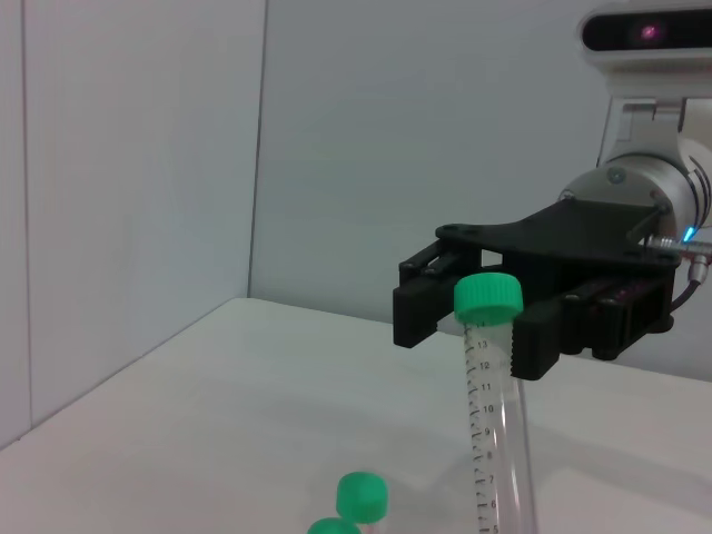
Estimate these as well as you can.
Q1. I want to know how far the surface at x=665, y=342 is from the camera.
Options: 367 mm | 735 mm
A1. 735 mm

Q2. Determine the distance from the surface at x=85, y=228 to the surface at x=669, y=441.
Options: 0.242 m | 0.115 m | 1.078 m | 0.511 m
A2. 0.511 m

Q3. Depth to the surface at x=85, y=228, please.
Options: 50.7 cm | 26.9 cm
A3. 50.7 cm

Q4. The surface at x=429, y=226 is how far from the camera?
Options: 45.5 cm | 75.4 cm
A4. 75.4 cm

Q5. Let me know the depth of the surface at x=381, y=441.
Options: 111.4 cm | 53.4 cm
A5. 53.4 cm

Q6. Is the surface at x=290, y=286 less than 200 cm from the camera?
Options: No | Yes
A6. Yes

